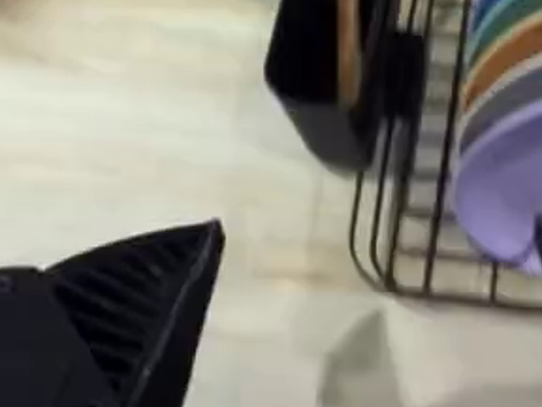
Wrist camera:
Judging by depth only, is point <398, 345> nearer to the viewer than point <119, 76>? Yes or no?
=> Yes
Estimate the distance between the camera and point <501, 358>. Answer in inches.
=> 16.5 in or so.
What's the length of the vector from point <255, 44> to point <328, 343>, in inches?
=> Straight line: 9.1 in.
Need to know the nearer one: point <70, 65> or point <328, 343>.
=> It looks like point <328, 343> is nearer.
Camera-to-point <399, 228> range, in inches?
=> 18.0 in, roughly.
Work out how far point <255, 44> is from the camera's viewpoint. Answer in inches.
=> 20.6 in or so.
Give me the direct distance from point <399, 228> to point <70, 65>. Answer in inches.
=> That's roughly 11.0 in.
